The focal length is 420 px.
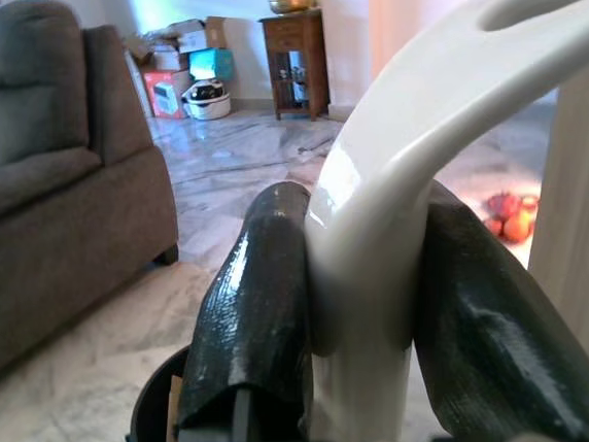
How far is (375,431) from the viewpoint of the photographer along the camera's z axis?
9.5cm

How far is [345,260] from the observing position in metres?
0.065

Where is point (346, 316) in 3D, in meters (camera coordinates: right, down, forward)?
(0.009, 0.016, 0.071)

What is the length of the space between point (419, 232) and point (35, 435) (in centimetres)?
125.3

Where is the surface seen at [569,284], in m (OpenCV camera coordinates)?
(0.511, 0.118, 0.763)

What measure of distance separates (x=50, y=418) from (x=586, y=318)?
121.7 centimetres

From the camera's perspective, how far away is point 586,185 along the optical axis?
66.7 centimetres

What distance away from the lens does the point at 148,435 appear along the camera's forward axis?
0.709 metres

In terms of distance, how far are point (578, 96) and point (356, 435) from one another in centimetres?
69.6

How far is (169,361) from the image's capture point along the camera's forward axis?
0.787 metres

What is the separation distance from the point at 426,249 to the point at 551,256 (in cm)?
82.5

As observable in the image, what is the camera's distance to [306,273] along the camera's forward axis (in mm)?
70

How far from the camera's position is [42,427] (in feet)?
3.393

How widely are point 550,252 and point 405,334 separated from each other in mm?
813

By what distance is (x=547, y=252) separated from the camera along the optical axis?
29.77 inches

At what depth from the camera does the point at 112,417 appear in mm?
1026

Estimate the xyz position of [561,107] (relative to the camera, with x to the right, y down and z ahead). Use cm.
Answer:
(41.3, -17.5, 62.7)
